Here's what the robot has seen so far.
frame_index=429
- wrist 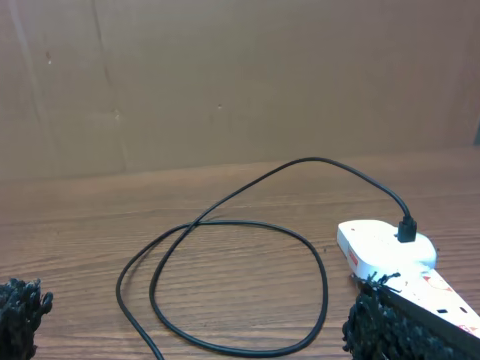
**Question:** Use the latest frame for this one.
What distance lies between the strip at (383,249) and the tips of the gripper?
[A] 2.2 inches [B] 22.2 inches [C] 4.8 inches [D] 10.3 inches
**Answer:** D

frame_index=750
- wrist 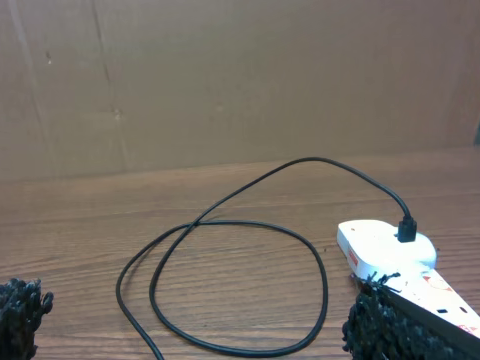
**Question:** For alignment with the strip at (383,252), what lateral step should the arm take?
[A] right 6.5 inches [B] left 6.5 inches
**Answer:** A

